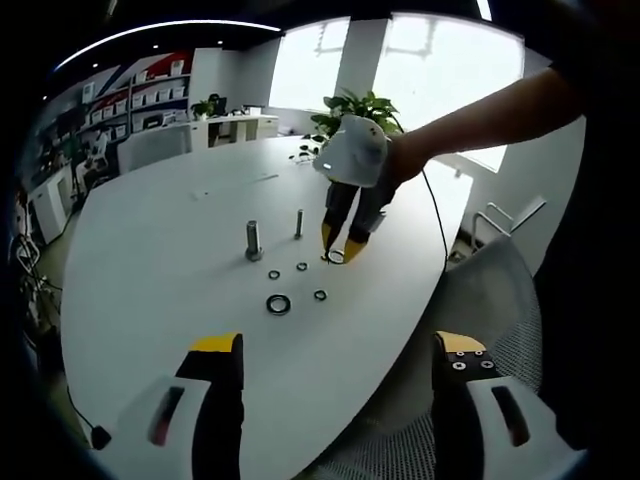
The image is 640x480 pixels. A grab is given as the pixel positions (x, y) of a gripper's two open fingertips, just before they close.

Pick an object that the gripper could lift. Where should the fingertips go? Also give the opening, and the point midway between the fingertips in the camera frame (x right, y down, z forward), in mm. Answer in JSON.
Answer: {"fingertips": [[237, 237], [269, 241]], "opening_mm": 57, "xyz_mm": [-129, -8, 330]}

